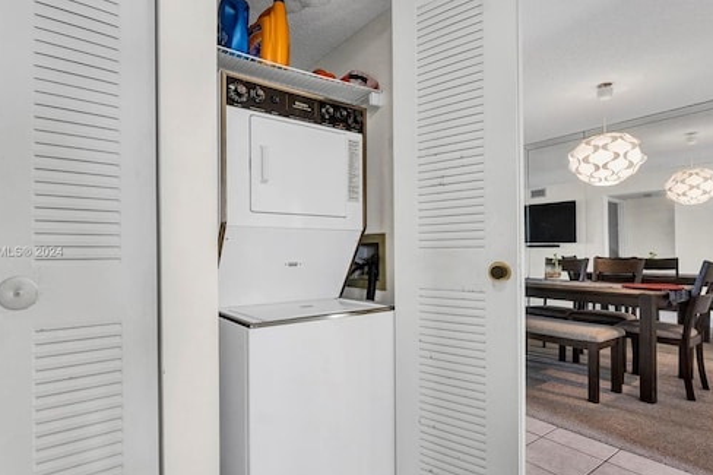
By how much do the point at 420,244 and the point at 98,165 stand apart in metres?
1.10

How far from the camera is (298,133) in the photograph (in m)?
1.62

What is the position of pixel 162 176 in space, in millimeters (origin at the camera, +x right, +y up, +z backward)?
(-536, 168, -1088)

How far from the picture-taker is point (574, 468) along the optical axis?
2.19 metres

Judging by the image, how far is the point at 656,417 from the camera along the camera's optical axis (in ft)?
9.14

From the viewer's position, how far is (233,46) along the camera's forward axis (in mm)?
1611

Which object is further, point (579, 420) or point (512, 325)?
point (579, 420)

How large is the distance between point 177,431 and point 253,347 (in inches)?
12.0

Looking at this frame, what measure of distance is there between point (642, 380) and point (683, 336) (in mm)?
462

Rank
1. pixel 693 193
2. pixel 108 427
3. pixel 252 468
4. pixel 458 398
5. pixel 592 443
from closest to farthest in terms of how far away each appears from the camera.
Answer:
pixel 108 427 < pixel 252 468 < pixel 458 398 < pixel 592 443 < pixel 693 193

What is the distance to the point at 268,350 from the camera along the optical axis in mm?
1252

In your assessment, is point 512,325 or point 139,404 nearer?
point 139,404

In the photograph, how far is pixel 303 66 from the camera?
246 cm

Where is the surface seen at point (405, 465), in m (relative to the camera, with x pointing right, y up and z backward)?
(0.19, -0.92, -1.57)

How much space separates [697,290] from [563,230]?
81.0 inches

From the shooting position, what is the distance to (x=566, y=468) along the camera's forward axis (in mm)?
2193

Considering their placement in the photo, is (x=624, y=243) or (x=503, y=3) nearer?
(x=503, y=3)

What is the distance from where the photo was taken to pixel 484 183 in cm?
142

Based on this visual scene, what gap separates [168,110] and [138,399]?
0.80 metres

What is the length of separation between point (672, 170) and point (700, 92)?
800 millimetres

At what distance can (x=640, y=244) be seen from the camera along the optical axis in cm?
442

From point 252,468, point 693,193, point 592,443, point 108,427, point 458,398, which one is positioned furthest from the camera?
point 693,193

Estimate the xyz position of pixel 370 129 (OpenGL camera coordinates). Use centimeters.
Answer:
(6, 52, -195)
